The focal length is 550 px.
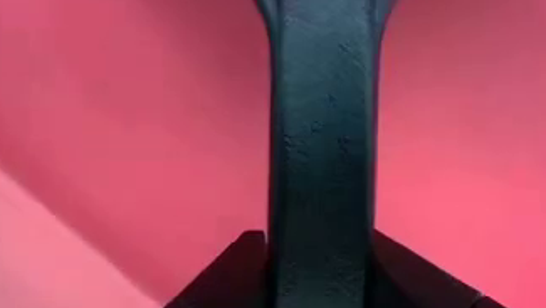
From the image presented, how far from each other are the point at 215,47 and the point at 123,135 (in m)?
0.034

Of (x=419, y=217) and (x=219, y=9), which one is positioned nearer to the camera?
(x=219, y=9)

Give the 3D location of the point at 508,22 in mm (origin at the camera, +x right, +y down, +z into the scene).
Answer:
(44, -25, 104)

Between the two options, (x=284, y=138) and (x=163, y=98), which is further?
(x=163, y=98)

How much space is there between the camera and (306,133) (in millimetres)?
81

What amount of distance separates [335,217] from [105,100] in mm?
68

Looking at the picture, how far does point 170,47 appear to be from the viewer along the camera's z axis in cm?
11.5

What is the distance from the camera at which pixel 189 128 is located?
0.127 metres

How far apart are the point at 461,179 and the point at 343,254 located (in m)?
0.056

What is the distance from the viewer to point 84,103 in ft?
0.414

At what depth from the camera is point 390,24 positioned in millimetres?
110

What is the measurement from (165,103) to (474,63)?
6.6 centimetres

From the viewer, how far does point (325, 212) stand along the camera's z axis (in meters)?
0.082

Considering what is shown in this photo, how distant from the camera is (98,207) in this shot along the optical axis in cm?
14.7

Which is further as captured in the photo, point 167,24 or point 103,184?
point 103,184

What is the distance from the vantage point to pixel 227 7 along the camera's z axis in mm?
109

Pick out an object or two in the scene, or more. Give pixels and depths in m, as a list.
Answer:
- bowl (540, 152): 0.120 m

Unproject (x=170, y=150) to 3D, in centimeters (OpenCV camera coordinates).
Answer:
(-2.5, -0.1, 13.2)
